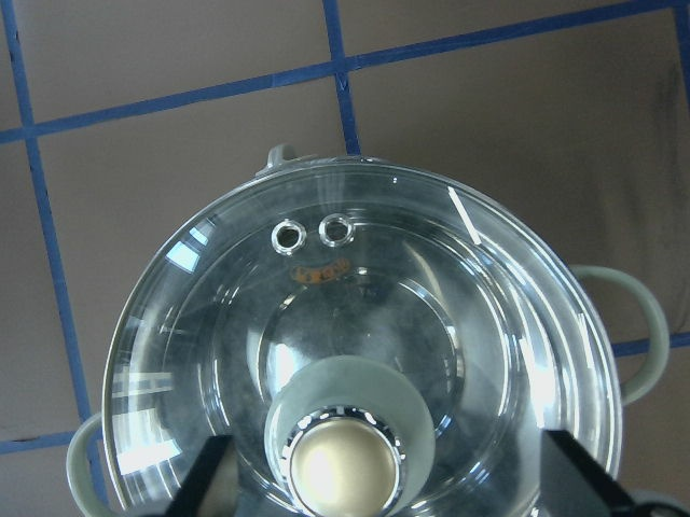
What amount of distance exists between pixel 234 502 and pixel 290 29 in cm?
32.3

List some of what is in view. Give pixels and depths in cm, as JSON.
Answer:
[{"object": "knob", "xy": [345, 464], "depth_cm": 17.2}]

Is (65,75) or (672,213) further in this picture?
(65,75)

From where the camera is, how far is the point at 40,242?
38.2 centimetres

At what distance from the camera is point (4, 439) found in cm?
39.1

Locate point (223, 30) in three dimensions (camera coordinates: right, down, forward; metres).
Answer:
(-0.094, -0.166, 0.366)

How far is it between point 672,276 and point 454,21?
0.783 ft

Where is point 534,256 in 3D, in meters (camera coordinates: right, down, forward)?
(0.082, 0.001, 0.224)

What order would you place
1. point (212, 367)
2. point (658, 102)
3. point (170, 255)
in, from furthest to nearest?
point (658, 102) > point (212, 367) > point (170, 255)

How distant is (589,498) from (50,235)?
398mm

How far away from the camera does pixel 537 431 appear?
0.252 m

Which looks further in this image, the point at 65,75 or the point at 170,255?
the point at 65,75

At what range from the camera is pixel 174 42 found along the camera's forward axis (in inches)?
14.54

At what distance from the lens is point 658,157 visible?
0.349m

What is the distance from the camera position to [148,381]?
0.252m

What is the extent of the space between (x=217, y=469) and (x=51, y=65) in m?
0.374

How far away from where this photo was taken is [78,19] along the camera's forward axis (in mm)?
373

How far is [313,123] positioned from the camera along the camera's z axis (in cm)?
36.5
